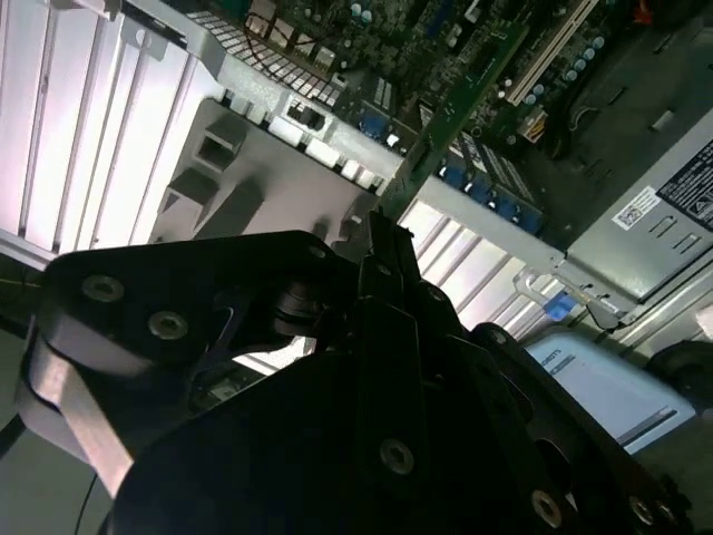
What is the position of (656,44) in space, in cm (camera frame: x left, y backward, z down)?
(-19.7, -28.5, -14.4)

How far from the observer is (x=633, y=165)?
0.826 feet

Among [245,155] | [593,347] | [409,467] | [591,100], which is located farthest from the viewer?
[593,347]

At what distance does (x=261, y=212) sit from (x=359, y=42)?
191 millimetres

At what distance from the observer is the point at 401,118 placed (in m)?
0.283

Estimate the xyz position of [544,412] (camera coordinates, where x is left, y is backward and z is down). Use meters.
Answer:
(-0.046, -0.106, 0.036)

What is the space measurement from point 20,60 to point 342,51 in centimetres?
30.0

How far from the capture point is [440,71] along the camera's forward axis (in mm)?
355

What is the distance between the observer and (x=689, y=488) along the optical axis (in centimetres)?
199.9

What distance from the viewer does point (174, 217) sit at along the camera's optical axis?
0.469m

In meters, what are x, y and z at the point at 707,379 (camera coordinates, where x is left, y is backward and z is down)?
(-0.391, -0.483, 0.128)

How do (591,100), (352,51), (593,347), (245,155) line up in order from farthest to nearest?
(593,347)
(245,155)
(352,51)
(591,100)

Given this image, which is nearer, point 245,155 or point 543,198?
point 543,198

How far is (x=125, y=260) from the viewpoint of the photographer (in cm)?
8.3

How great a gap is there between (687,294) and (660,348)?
7.9cm

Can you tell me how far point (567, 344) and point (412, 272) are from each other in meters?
0.407

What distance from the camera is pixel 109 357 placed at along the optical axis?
0.068 meters

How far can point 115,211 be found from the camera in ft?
1.574

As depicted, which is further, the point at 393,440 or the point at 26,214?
the point at 26,214

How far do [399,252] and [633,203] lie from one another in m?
0.178

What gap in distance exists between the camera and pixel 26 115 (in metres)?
0.428

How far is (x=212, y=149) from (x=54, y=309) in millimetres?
360
